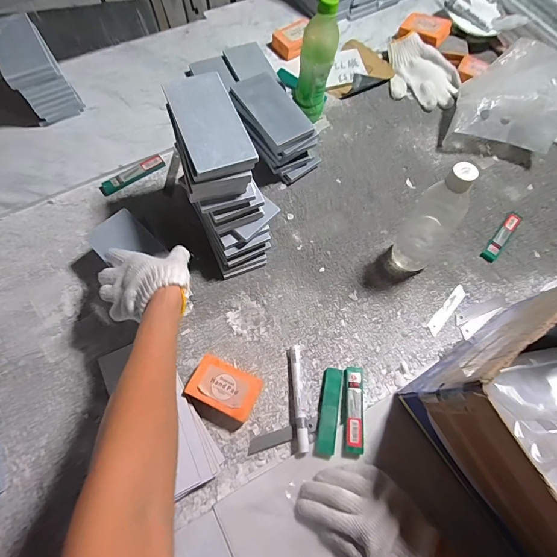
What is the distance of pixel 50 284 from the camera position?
552mm

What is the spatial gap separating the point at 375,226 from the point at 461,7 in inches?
23.87

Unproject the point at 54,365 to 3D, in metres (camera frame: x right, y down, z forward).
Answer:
(-0.329, 0.128, 0.506)

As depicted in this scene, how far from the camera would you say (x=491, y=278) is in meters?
0.59

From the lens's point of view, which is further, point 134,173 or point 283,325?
point 134,173

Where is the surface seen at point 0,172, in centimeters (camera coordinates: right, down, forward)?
(-49.3, -18.8, 61.2)

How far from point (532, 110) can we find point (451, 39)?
0.28 meters

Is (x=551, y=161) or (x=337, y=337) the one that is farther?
(x=551, y=161)

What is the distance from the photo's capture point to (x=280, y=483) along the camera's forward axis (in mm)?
457

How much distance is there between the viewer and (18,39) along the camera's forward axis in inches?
23.27

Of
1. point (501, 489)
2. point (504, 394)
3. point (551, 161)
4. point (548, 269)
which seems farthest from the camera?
point (551, 161)

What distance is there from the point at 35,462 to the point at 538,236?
87.6 cm

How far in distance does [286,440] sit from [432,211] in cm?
40.0

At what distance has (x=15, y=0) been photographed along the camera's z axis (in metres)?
1.35

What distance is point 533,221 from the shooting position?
63.9 centimetres

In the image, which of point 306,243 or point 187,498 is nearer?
point 187,498

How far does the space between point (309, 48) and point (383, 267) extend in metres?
0.40

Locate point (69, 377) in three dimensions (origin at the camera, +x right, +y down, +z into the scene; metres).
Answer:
(-0.303, 0.143, 0.499)

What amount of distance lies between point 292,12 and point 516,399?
3.010ft

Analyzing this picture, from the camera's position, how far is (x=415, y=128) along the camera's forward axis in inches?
28.19

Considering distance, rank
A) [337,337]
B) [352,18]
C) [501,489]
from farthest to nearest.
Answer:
[352,18], [337,337], [501,489]

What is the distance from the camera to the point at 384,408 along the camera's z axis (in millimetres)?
500

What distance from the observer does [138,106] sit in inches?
27.12
